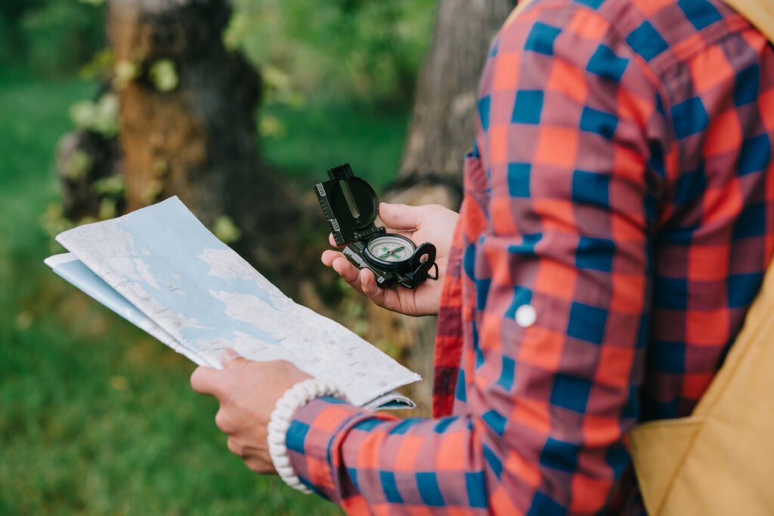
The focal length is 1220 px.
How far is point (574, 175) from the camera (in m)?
0.722
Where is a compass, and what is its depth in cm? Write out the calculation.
Location: (367, 236)
Edges: (324, 183), (419, 283)
Apparent span = √((419 − 324)² + (283 − 183)²) = 138 px
Physical span ≈ 11.8 cm
Depth = focal length × physical span / apparent span = 1220 × 11.8 / 138 = 104.3 cm
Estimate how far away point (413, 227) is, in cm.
109.5
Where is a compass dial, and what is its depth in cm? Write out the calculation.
Location: (390, 248)
Edges: (365, 248), (416, 248)
Apparent span = 416 − 365 = 51 px
Physical span ≈ 4.3 cm
Depth = focal length × physical span / apparent span = 1220 × 4.3 / 51 = 102.9 cm
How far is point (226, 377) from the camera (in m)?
0.867
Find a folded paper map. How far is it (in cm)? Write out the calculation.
Location: (216, 302)
Edges: (61, 234), (411, 401)
Apparent span = √((411 − 61)² + (401 − 234)²) = 388 px
Physical span ≈ 30.0 cm
Depth = focal length × physical span / apparent span = 1220 × 30.0 / 388 = 94.3 cm
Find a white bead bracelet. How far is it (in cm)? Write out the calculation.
Location: (284, 424)
Edges: (280, 477), (308, 380)
Apparent span = √((308 − 280)² + (477 − 380)²) = 101 px
Physical span ≈ 6.9 cm
Depth = focal length × physical span / apparent span = 1220 × 6.9 / 101 = 83.3 cm
